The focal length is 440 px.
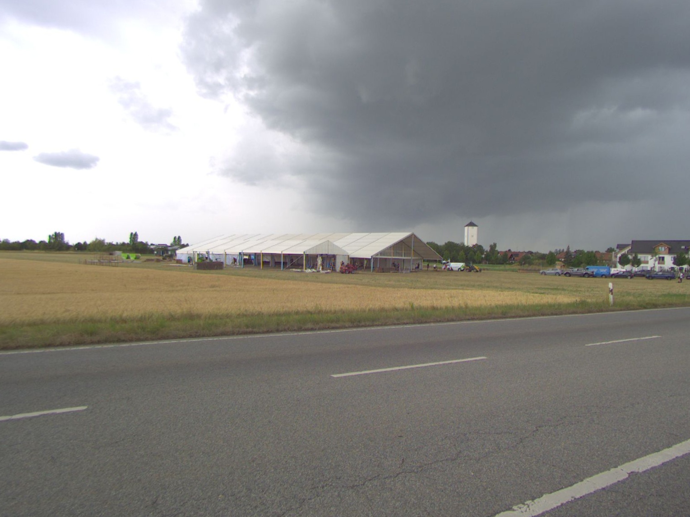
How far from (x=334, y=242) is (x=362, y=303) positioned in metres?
63.1

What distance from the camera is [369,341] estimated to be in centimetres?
872

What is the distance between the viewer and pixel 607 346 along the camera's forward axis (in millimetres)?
8575

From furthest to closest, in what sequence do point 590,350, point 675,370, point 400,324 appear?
1. point 400,324
2. point 590,350
3. point 675,370

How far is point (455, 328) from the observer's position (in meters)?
10.6

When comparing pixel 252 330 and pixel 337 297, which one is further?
pixel 337 297

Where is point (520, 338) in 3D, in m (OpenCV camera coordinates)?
(3.66, 1.61, 9.35)

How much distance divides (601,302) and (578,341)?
10123 millimetres

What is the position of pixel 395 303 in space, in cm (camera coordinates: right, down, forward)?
(188, 162, 1667)

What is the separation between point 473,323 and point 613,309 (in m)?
7.82

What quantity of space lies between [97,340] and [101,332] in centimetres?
29

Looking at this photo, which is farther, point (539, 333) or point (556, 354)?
point (539, 333)

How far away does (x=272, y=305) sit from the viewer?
1435cm

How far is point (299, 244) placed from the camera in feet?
246

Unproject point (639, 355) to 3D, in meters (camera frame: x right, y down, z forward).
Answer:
(5.01, 1.60, 7.69)

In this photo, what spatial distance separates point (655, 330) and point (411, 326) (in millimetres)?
5938

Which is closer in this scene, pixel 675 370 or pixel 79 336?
pixel 675 370

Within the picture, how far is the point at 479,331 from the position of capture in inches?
402

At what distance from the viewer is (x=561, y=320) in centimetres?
1259

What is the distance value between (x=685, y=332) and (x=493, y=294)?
42.0 ft

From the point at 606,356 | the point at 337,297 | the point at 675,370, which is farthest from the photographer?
the point at 337,297

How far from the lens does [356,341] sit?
860cm

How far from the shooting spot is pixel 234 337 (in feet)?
28.8
